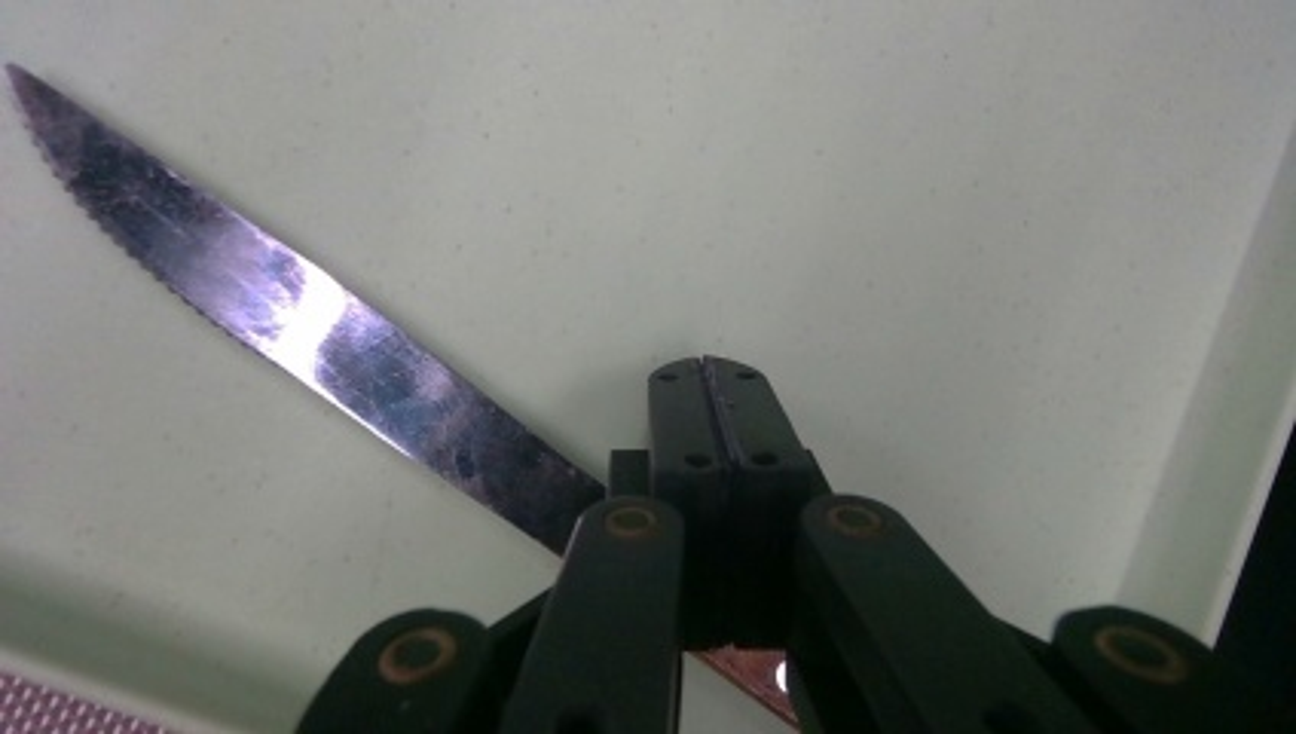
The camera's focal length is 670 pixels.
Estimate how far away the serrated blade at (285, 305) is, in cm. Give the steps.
Actual size ≈ 1.6 cm
Opposite edges: (256, 349), (313, 266)
Size in the image = √((313 − 256)² + (349 − 266)²) = 101 px
Depth = focal length × actual size ÷ size in the image = 670 × 1.6 ÷ 101 = 10.6 cm
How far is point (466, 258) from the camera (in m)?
0.111
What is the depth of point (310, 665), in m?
0.104
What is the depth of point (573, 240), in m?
0.114
